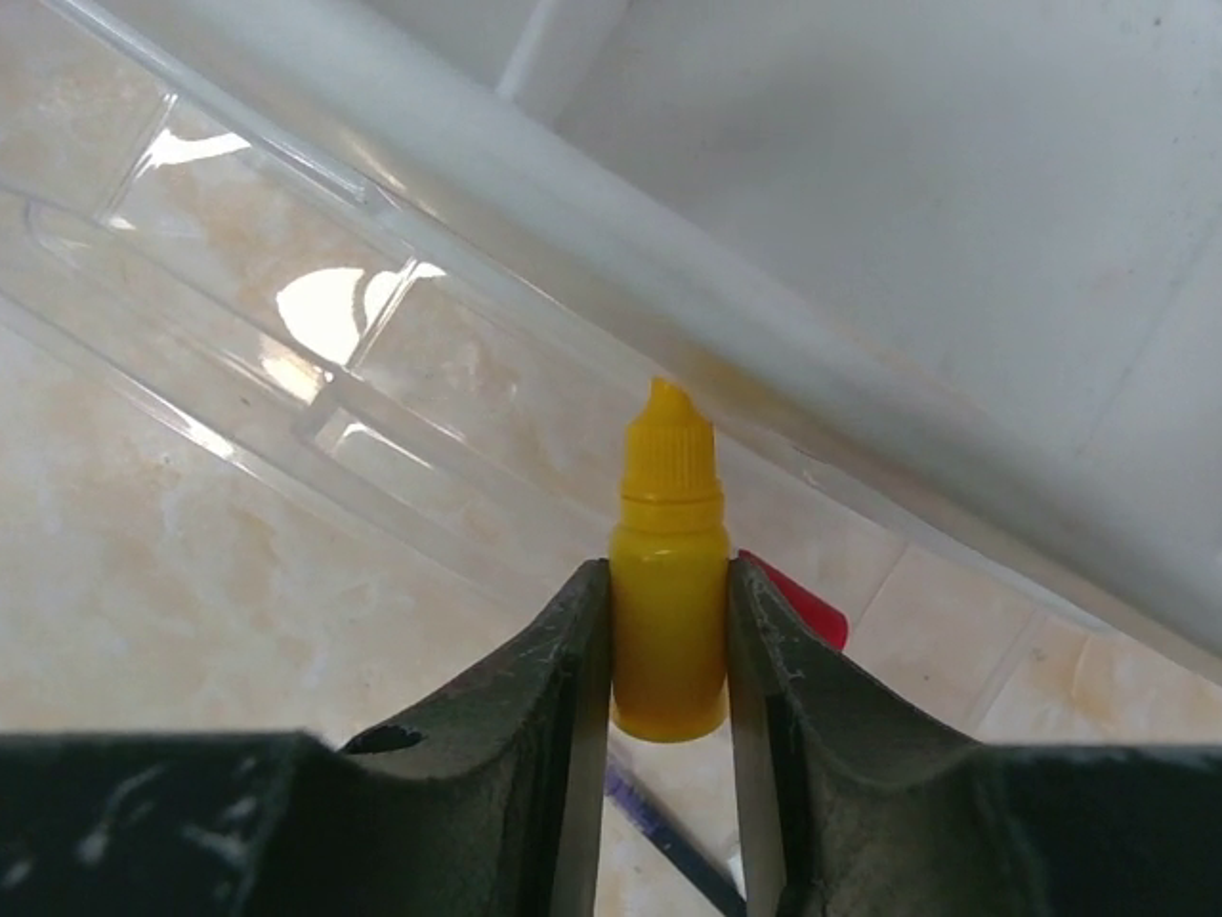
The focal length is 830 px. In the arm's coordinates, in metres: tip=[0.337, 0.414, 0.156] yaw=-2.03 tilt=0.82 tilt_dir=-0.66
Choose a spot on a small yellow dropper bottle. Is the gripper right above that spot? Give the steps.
Small yellow dropper bottle: pixel (669, 501)
Spot straight below the gripper: (671, 578)
Error right in the picture ≈ -0.003 m
Error up in the picture ≈ 0.015 m
Picture right, in the arm's axes = (cos(yaw), sin(yaw)) = (cos(-2.03), sin(-2.03)) = (-0.443, -0.896)
Picture up, in the arm's axes = (-sin(yaw), cos(yaw)) = (0.896, -0.443)
Move = error right × picture right + error up × picture up = -0.003 × (-0.443, -0.896) + 0.015 × (0.896, -0.443) = (0.015, -0.004) m
New position = tip + move = (0.337, 0.414) + (0.015, -0.004) = (0.352, 0.410) m
Length of the move = √(0.015² + (-0.004)²) = 0.016 m
Lined up (within 0.02 m)? 0.016 < 0.02, so yes
